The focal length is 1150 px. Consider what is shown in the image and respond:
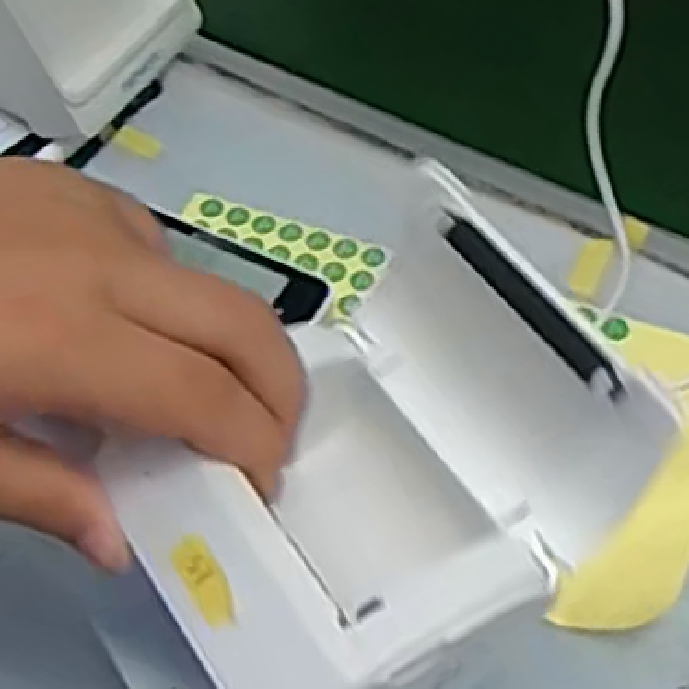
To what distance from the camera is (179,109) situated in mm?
508

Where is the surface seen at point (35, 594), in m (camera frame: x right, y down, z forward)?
(-0.104, 0.084, 0.386)

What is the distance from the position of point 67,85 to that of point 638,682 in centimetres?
31.3

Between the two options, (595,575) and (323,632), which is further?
(595,575)

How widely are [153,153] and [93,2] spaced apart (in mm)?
68

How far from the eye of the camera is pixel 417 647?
24.2cm

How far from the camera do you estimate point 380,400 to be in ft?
0.99

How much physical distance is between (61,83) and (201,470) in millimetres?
260

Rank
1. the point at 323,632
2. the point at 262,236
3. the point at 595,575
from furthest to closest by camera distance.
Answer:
the point at 262,236
the point at 595,575
the point at 323,632

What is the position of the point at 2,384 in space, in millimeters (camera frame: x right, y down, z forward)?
(-72, 8, 240)

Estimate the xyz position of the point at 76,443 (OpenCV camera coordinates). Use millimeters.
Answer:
(-65, 24, 278)

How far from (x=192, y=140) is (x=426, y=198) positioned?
10.7 cm

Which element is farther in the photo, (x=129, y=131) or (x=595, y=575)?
(x=129, y=131)

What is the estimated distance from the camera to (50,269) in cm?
24.0

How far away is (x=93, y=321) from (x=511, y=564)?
4.14 inches

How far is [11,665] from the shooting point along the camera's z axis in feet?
1.23

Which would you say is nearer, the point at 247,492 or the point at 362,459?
the point at 247,492

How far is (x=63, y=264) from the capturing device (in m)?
0.24

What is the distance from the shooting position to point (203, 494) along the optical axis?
0.26 meters

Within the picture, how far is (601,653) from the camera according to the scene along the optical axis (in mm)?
365

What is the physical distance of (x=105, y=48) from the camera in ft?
1.56

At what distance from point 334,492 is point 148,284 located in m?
0.10

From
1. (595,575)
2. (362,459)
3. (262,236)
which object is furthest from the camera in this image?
(262,236)
